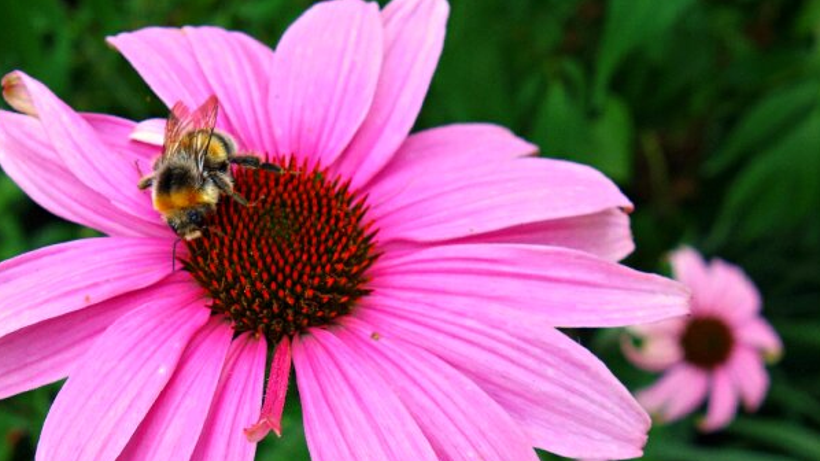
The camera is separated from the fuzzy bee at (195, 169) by 15.1 centimetres.
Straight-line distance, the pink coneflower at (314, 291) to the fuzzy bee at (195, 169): 2.3 centimetres.
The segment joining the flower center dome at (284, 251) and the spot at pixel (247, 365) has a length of 1.7 centimetres.
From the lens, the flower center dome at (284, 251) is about 15.5 centimetres away.
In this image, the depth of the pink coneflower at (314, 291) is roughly 15.5 centimetres.
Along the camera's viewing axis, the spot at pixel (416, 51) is 16.3 centimetres out.
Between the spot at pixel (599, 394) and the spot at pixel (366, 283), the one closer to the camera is the spot at pixel (599, 394).
